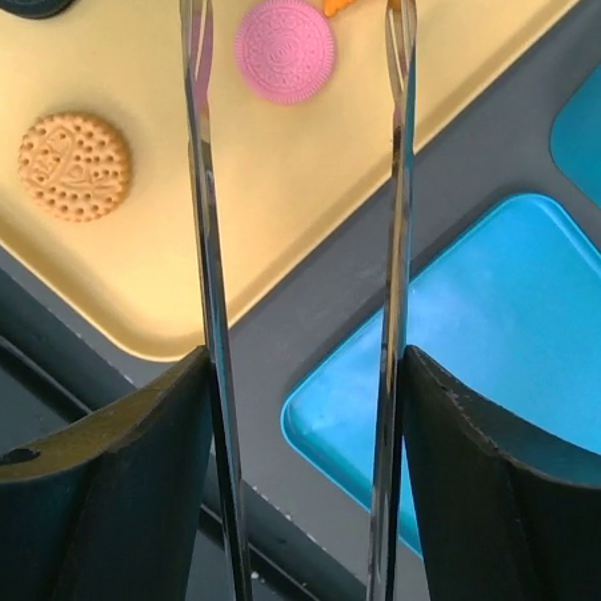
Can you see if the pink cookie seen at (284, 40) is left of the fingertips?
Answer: Yes
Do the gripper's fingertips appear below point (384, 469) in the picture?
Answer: No.
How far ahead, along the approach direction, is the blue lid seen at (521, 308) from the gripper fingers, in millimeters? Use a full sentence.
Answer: To be level with the blue lid seen at (521, 308), the gripper must still advance 89 mm.
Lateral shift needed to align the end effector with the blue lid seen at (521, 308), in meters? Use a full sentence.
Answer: The off-center distance of the blue lid seen at (521, 308) from the gripper centerline is 0.111 m right.
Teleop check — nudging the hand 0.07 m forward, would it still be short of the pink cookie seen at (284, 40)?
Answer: Yes
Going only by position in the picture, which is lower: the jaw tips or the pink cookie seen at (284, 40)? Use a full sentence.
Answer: In the picture, the jaw tips appear lower than the pink cookie seen at (284, 40).
